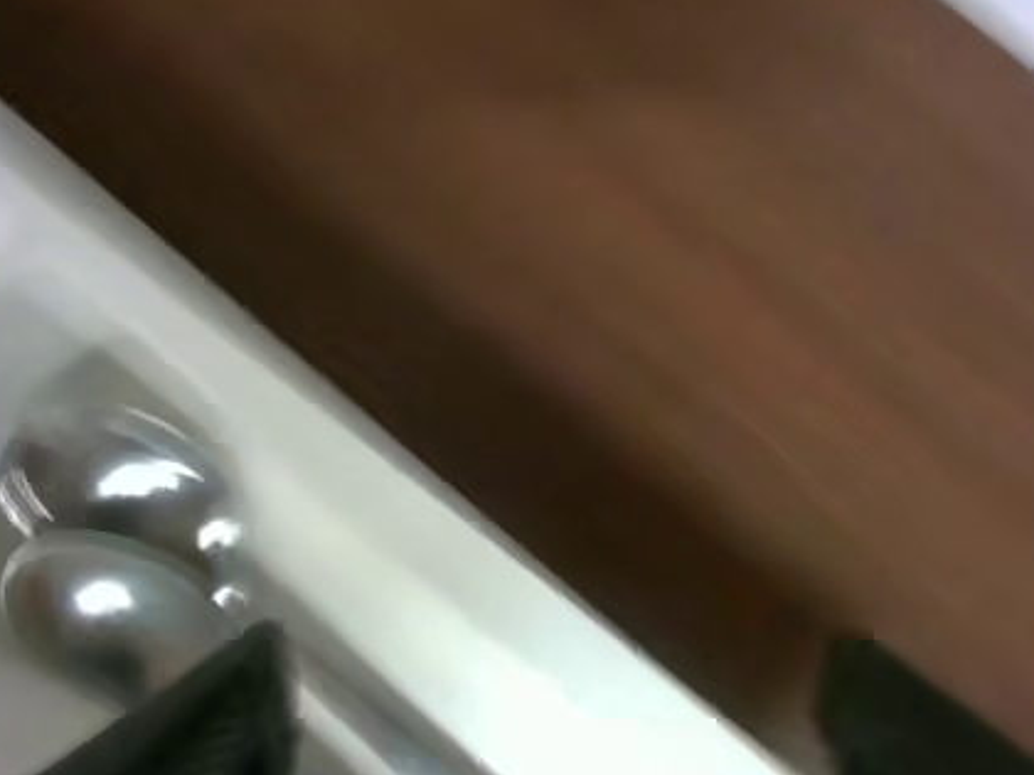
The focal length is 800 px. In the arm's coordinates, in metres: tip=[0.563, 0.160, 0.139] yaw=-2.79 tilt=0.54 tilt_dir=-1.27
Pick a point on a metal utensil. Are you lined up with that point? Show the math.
Metal utensil: pixel (112, 616)
Going straight down, the gripper lands at: (539, 542)
Error right in the image ≈ -0.120 m
Error up in the image ≈ -0.020 m
Image right, in the arm's axes = (cos(yaw), sin(yaw)) = (cos(-2.79), sin(-2.79)) = (-0.939, -0.344)
Image up, in the arm's axes = (-sin(yaw), cos(yaw)) = (0.344, -0.939)
Move = error right × image right + error up × image up = -0.120 × (-0.939, -0.344) + (-0.020) × (0.344, -0.939) = (0.106, 0.060) m
Goal = tip + move = (0.563, 0.160) + (0.106, 0.060) = (0.669, 0.220) m
Distance to move = √(0.106² + 0.060²) = 0.122 m
Lined up (within 0.02 m)? 0.122 ≥ 0.02, so no
